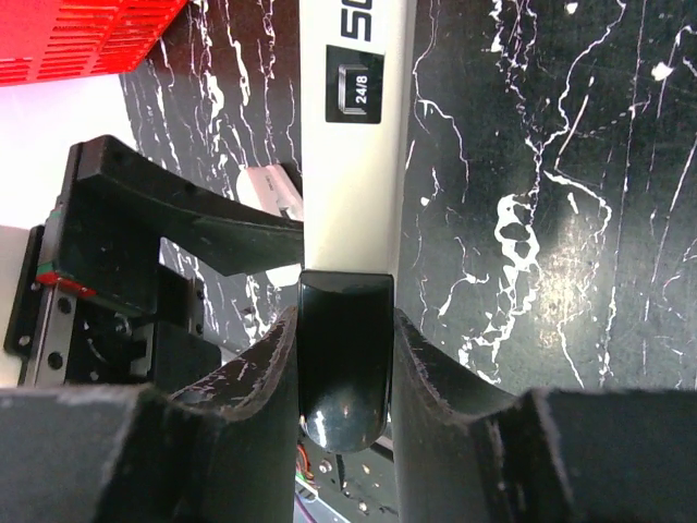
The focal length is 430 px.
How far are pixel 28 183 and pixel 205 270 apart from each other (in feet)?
0.831

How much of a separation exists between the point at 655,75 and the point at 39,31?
0.432m

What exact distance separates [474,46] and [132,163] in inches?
7.10

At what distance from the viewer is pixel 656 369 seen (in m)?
0.211

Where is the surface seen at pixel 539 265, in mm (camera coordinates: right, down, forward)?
(104, 0, 237)

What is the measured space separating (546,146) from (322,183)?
0.471 feet

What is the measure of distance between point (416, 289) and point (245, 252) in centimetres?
13.5

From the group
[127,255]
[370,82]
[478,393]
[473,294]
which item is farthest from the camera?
[473,294]

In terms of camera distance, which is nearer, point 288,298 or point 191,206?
point 191,206

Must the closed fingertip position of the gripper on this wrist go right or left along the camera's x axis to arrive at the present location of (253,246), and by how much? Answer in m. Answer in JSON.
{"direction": "left", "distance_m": 0.048}

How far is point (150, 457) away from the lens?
4.3 centimetres

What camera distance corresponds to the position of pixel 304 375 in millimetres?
130

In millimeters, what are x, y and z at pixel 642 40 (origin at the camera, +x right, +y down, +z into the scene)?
(122, -95, 177)

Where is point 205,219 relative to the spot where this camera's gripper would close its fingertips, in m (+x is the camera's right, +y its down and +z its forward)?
(-0.064, -0.040, 0.040)

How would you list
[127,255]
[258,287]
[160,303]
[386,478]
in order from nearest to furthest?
[127,255] < [160,303] < [386,478] < [258,287]

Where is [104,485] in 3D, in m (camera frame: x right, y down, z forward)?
(-0.020, 0.018, 0.035)

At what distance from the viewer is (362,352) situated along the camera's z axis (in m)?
0.126

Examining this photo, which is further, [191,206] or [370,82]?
[191,206]

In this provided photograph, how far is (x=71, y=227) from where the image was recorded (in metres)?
0.154

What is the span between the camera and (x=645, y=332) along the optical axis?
0.209m

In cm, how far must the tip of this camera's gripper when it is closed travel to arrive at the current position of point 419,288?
16.2

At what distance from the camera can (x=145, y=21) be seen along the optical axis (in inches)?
15.22

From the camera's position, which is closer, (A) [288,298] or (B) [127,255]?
(B) [127,255]

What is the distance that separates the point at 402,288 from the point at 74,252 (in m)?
0.213

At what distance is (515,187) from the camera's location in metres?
0.233

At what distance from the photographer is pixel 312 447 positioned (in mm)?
476

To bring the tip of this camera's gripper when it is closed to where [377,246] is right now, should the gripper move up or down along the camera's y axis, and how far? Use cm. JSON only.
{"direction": "up", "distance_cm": 2.5}
